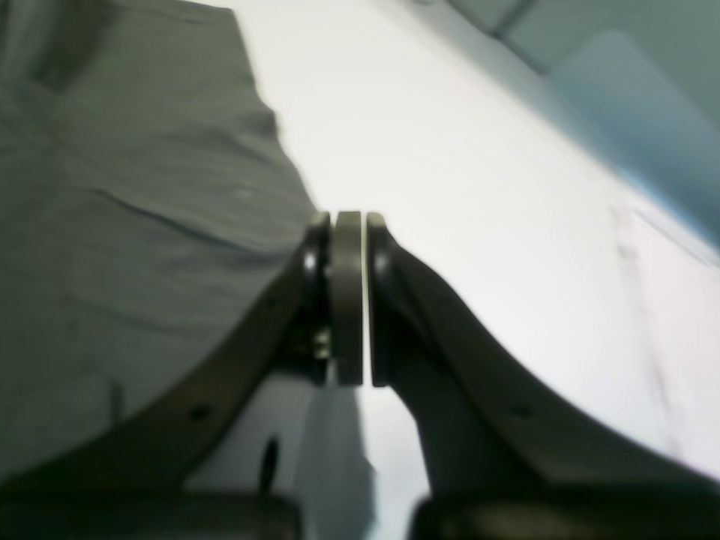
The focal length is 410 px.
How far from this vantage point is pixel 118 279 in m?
0.195

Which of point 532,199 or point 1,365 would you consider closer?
point 1,365

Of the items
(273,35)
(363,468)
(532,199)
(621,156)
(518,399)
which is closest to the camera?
(518,399)

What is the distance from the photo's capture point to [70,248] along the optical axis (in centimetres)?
18.9

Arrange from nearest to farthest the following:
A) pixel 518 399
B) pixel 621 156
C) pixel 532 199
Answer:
pixel 518 399 → pixel 532 199 → pixel 621 156

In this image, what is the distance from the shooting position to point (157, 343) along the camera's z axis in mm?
194

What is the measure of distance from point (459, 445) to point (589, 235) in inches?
18.75

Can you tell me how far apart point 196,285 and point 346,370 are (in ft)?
0.467

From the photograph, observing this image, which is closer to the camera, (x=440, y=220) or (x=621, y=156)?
(x=440, y=220)

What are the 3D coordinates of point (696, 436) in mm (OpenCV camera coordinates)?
(353, 175, 431)

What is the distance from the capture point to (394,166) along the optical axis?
1.103 feet

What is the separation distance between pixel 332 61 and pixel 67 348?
284 millimetres

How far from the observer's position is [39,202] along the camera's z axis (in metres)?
0.188

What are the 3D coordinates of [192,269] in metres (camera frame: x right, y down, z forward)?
(-0.089, 0.000, 0.216)

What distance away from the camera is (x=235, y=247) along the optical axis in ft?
0.767

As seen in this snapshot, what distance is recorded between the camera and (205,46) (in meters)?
0.273

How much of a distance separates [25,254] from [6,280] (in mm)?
14

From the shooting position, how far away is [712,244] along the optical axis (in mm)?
706

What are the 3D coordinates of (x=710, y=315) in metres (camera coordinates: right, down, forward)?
(0.492, 0.064, 0.577)

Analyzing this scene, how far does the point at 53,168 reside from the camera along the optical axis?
19.7cm

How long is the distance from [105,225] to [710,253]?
0.851m

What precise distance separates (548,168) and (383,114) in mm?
236

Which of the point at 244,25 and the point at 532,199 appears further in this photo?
the point at 532,199
